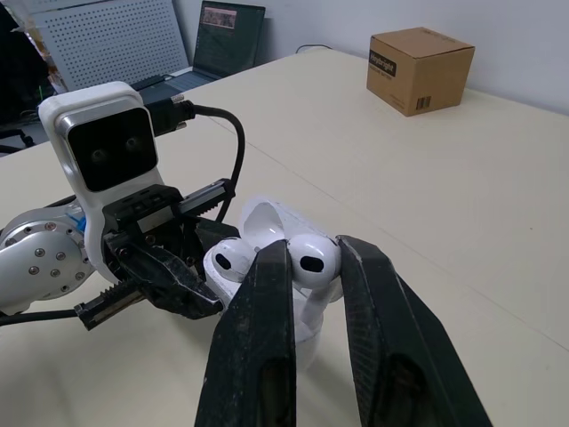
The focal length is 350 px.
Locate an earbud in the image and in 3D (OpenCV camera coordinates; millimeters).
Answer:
(314, 257), at (8, 12, 93)

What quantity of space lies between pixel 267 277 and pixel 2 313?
0.24 metres

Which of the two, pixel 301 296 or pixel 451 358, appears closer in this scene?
pixel 451 358

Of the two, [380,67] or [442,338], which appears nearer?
[442,338]

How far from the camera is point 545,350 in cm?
27.0

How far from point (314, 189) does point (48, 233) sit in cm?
30.1

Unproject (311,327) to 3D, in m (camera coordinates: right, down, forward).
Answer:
(0.009, 0.038, 0.115)

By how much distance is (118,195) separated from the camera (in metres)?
0.19

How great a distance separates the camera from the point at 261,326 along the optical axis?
0.06 m

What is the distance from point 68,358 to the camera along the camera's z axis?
300 millimetres

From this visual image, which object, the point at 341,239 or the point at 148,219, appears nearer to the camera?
the point at 341,239

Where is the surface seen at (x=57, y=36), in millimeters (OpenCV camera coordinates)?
(-757, -587, 1130)

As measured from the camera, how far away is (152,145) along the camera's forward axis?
0.19 metres

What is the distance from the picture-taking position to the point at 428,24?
2.020 ft

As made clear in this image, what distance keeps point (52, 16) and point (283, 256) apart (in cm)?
141.5

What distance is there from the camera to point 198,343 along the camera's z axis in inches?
11.82

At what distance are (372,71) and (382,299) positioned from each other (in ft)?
2.00

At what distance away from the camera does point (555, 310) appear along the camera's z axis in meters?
0.29
